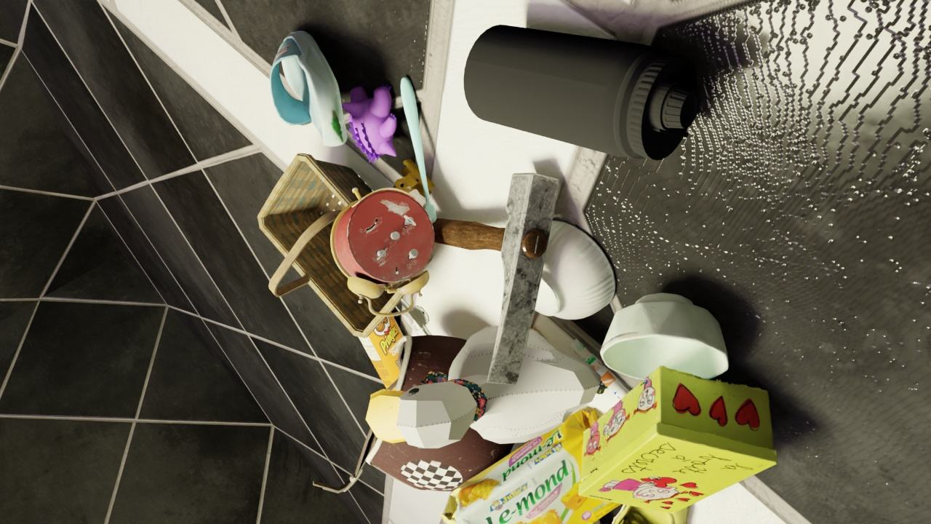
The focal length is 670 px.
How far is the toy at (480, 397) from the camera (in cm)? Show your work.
Opposite edges: (382, 441), (547, 341)
Real size across the view ≈ 22.5 cm
Size in the image = √((547 − 382)² + (441 − 341)²) = 193 px
Depth = focal length × real size / size in the image = 670 × 22.5 / 193 = 78.1 cm
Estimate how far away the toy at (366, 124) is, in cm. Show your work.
Opposite edges: (357, 87), (372, 162)
Real size across the view ≈ 9.8 cm
Size in the image = √((372 − 357)² + (162 − 87)²) = 76 px
Depth = focal length × real size / size in the image = 670 × 9.8 / 76 = 86.4 cm
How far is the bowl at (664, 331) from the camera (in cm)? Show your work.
Opposite edges: (600, 350), (727, 350)
Real size across the view ≈ 12.2 cm
Size in the image = 727 − 600 = 127 px
Depth = focal length × real size / size in the image = 670 × 12.2 / 127 = 64.4 cm
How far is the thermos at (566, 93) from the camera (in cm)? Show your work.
Opposite edges: (464, 71), (698, 109)
Real size across the view ≈ 19.3 cm
Size in the image = √((698 − 464)² + (109 − 71)²) = 237 px
Depth = focal length × real size / size in the image = 670 × 19.3 / 237 = 54.6 cm
